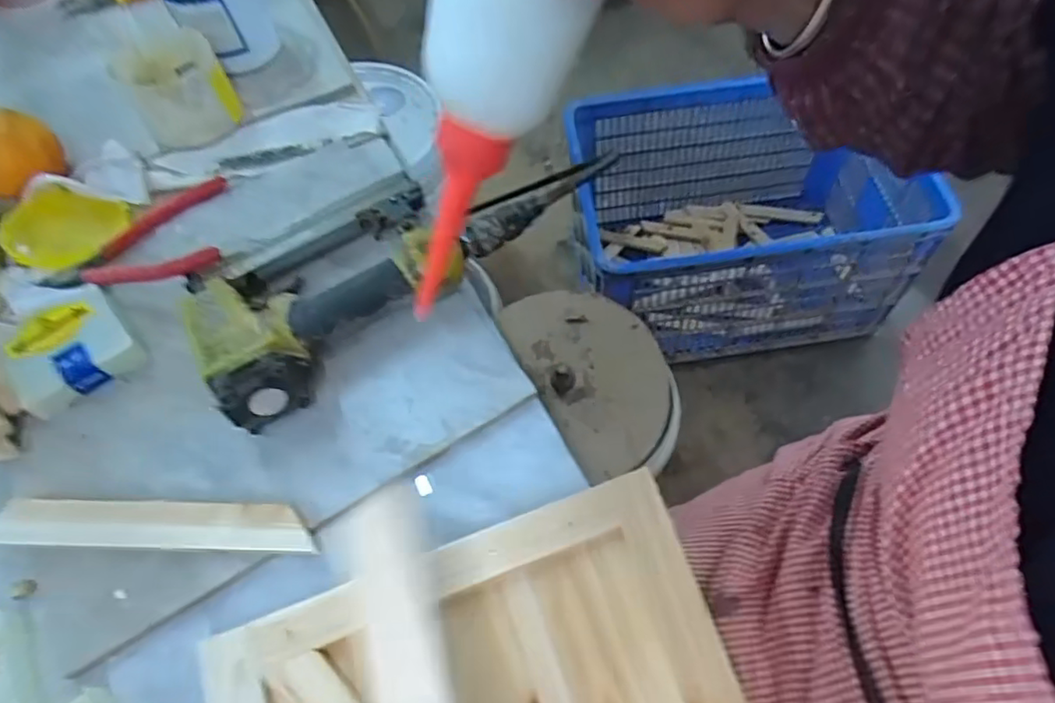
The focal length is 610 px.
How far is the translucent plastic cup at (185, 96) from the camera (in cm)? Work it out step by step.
Edge pixels: (146, 37), (211, 143)
Physical size ≈ 10.2 cm
Size in the image = √((211 − 146)² + (143 − 37)²) = 124 px
Distance = focal length × physical size ÷ size in the image = 610 × 10.2 ÷ 124 = 50.2 cm
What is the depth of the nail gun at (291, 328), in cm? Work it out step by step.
Edge pixels: (187, 334), (427, 232)
Physical size ≈ 17.4 cm
Size in the image = √((427 − 187)² + (334 − 232)²) = 261 px
Distance = focal length × physical size ÷ size in the image = 610 × 17.4 ÷ 261 = 40.7 cm
